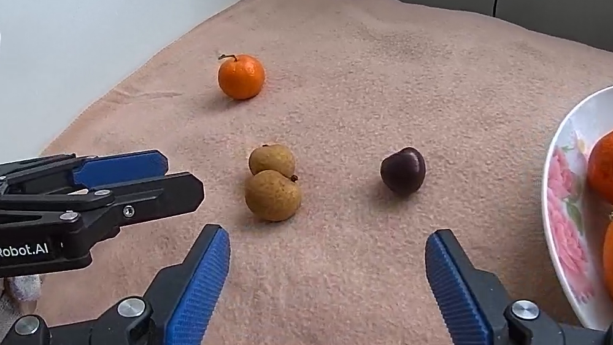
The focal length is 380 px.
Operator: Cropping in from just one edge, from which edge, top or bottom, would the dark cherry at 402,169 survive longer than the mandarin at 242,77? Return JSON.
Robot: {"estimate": "top"}
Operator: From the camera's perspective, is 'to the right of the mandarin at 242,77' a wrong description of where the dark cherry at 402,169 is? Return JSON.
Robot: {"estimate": "no"}
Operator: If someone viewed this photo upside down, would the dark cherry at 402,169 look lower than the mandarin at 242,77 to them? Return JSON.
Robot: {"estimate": "no"}
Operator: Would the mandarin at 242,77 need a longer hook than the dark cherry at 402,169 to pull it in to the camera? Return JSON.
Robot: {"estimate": "yes"}
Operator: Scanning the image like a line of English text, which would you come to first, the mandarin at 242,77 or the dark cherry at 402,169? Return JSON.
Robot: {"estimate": "the mandarin"}
